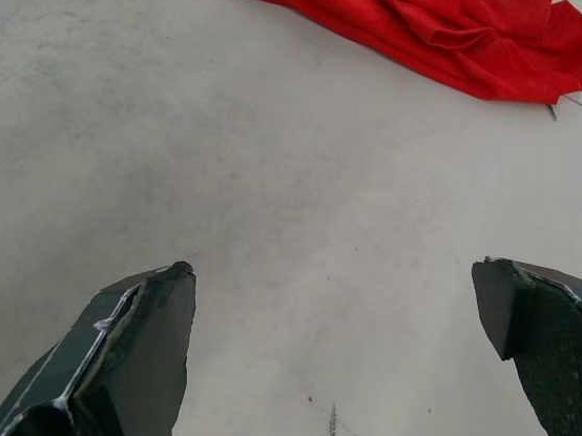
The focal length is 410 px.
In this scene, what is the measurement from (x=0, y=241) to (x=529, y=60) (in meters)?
0.332

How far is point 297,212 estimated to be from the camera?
0.199 metres

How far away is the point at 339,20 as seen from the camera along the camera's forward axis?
27.2 centimetres

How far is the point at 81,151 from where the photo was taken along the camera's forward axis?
0.204 meters

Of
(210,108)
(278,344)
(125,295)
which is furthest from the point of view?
(210,108)

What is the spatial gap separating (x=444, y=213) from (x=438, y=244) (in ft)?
0.061

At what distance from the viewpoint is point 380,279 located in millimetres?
186

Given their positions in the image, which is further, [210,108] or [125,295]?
[210,108]

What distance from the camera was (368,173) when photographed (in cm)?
21.4

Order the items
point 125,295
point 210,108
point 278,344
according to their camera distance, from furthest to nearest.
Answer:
point 210,108 > point 278,344 > point 125,295

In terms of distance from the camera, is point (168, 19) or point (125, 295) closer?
point (125, 295)

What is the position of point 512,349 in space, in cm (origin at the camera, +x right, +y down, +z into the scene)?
(4.6, 2.8, 8.4)

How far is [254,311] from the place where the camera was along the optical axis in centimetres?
17.4

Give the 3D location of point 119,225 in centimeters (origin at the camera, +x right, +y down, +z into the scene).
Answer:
(-7.8, 0.3, 18.8)

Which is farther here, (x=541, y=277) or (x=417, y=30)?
(x=417, y=30)

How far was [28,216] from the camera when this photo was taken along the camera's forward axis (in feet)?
0.610

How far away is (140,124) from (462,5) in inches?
8.90

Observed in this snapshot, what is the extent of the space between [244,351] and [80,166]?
4.70 inches

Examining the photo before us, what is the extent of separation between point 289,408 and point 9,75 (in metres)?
0.220

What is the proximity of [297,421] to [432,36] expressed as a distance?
0.780ft

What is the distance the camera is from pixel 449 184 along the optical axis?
216mm

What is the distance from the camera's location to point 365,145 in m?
0.223

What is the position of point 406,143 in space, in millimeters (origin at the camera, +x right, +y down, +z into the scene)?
(64, -41, 227)
